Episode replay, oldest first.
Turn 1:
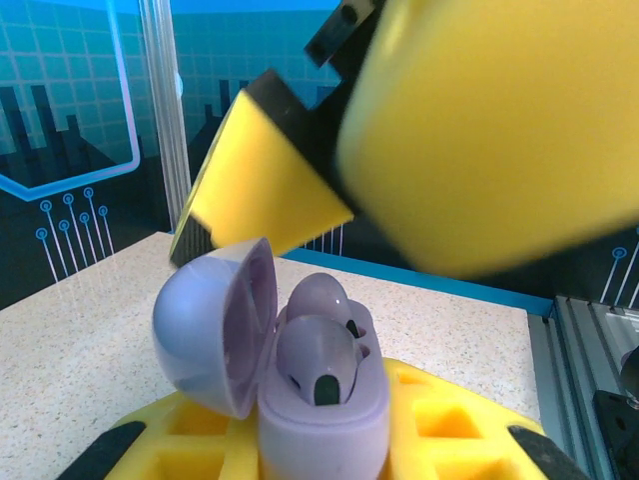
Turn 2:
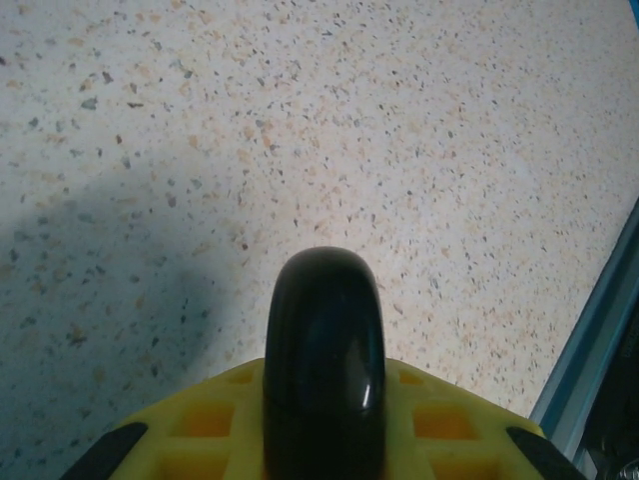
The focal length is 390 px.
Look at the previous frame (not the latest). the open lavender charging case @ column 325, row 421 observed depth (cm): 5
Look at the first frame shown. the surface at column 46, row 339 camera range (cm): 50
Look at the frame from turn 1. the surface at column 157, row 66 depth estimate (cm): 71
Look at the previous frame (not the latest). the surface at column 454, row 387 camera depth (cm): 7
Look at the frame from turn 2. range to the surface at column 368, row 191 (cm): 16
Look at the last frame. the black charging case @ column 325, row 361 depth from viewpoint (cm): 6
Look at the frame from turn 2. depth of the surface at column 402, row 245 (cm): 17
